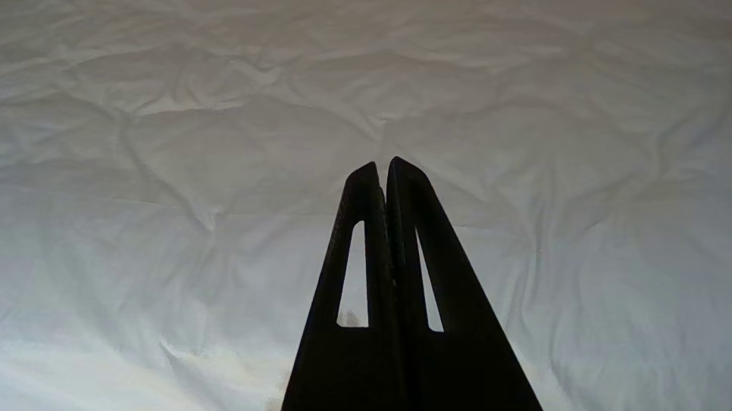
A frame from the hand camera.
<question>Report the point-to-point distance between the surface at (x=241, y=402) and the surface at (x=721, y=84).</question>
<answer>Around 0.689 meters.</answer>
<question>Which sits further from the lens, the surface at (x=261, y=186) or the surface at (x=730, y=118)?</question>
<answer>The surface at (x=730, y=118).</answer>
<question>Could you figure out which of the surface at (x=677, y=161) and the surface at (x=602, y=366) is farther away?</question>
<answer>The surface at (x=677, y=161).</answer>
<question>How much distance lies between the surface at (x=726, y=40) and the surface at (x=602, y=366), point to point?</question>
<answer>Around 0.611 meters.</answer>
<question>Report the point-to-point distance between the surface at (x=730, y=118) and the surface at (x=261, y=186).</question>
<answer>Around 0.546 meters.</answer>
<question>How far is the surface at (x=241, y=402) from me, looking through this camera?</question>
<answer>Around 0.397 meters.</answer>
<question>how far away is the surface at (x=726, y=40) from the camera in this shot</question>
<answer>Around 0.741 meters.</answer>
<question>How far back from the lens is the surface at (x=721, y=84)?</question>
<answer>Around 0.648 meters.</answer>
